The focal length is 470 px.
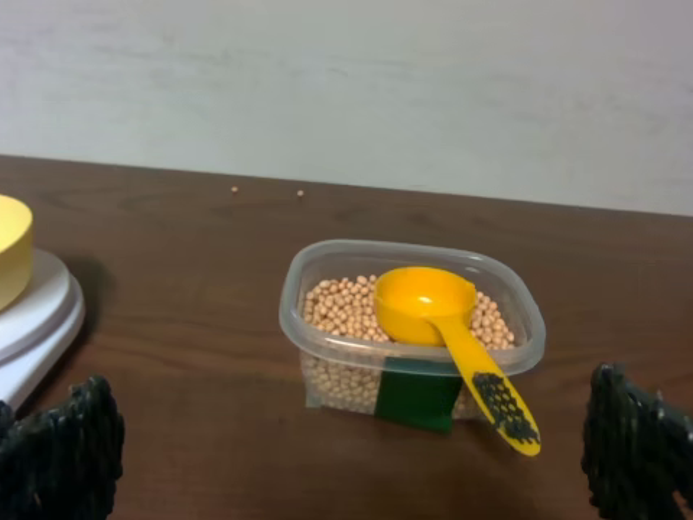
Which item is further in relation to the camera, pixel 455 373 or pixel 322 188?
pixel 322 188

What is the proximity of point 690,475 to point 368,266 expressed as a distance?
0.283 m

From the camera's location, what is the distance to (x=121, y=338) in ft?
1.121

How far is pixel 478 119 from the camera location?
22.80 inches

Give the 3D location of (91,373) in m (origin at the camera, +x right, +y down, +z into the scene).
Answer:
(-0.171, 0.076, 0.311)

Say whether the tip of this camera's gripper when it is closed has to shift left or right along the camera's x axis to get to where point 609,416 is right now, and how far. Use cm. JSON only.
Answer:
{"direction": "right", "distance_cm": 4.8}

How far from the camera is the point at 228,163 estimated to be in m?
0.604

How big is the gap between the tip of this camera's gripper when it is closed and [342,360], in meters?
0.161

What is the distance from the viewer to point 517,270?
476 millimetres

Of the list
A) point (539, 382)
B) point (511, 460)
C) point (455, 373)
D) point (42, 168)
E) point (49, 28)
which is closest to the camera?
point (455, 373)

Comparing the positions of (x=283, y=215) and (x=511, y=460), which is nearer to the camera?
(x=511, y=460)

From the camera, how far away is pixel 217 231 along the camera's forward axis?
48.6 cm

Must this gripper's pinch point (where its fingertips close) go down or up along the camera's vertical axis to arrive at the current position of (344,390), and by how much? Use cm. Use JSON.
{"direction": "down", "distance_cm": 4.4}

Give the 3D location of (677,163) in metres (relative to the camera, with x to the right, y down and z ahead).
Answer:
(0.436, -0.126, 0.612)

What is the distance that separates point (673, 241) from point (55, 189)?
0.738 meters

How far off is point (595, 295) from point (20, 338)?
0.470 meters

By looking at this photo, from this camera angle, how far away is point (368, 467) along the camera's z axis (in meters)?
0.271

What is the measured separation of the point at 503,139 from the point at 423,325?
0.399m

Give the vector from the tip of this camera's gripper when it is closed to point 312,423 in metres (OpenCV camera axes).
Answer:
(-0.020, 0.068, 0.198)

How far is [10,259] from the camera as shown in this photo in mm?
282

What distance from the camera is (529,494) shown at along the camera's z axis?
264mm

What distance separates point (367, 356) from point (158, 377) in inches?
6.03

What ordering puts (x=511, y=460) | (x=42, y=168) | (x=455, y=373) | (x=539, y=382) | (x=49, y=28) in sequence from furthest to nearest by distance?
(x=42, y=168)
(x=49, y=28)
(x=539, y=382)
(x=511, y=460)
(x=455, y=373)

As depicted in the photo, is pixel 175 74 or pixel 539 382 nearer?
pixel 539 382

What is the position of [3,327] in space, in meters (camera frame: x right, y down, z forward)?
(-0.213, 0.042, 0.288)

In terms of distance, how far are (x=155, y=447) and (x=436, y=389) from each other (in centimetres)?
16.6

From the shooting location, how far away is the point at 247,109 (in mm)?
567
